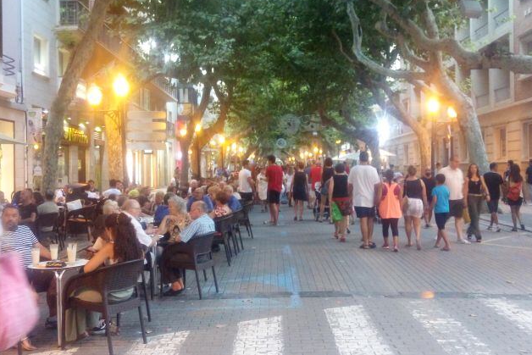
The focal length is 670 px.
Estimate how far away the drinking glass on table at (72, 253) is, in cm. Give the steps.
Opposite edges: (72, 242), (71, 262)
True size ≈ 20.1 cm
Apparent size = √((72 − 71)² + (262 − 242)²) = 20 px
Distance from the camera = focal length × true size ÷ apparent size = 670 × 20.1 ÷ 20 = 673.4 cm
